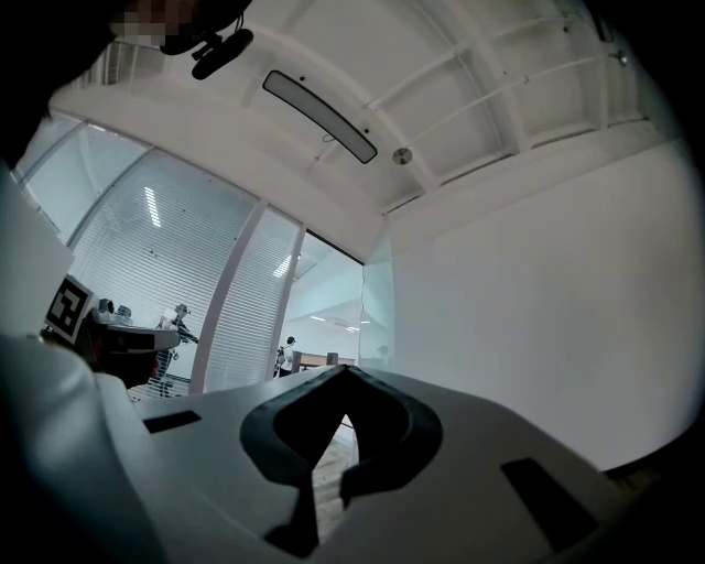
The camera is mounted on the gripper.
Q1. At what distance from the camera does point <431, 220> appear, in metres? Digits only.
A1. 2.02

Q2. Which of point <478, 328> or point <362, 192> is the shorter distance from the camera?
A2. point <478, 328>

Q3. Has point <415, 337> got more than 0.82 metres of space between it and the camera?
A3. Yep.

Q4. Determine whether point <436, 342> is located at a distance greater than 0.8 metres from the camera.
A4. Yep.

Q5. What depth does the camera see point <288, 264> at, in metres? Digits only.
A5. 1.35

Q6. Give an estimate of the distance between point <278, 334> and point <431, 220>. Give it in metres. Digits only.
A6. 2.19

